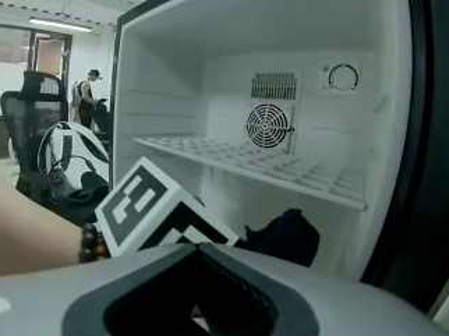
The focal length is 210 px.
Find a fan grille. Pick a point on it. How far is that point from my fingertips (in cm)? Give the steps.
Where the fingertips would meet: pixel (186, 240), depth ~ 10.7 cm
Fan grille: pixel (268, 126), depth ~ 37.1 cm
Forward = object depth - fingertip depth = 37.1 - 10.7 = 26.4 cm
Right of the fingertips ~ 13.3 cm
Down from the fingertips ~ -8.1 cm
Straight-line distance = sqrt(forward**2 + right**2 + down**2) = sqrt(26.4**2 + 13.3**2 + (-8.1)**2) = 30.7 cm
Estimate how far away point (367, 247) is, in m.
0.113
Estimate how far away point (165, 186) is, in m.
0.135
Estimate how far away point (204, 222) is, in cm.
13.5
